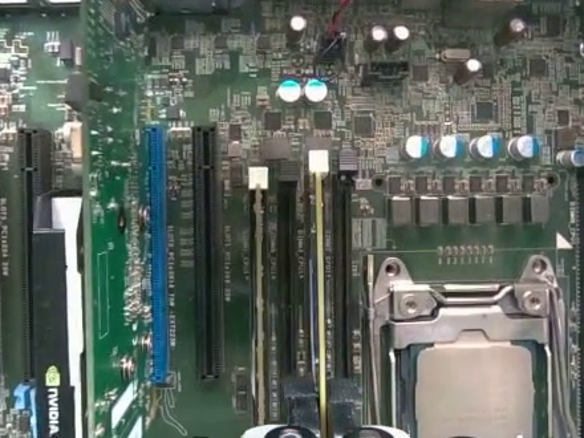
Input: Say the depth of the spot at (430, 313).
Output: ~8 inches
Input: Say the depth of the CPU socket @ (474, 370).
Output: ~8 inches
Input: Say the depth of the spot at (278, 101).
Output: ~8 inches
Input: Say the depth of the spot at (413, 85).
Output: ~8 inches
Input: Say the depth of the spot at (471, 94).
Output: ~8 inches
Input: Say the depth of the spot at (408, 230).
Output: ~8 inches
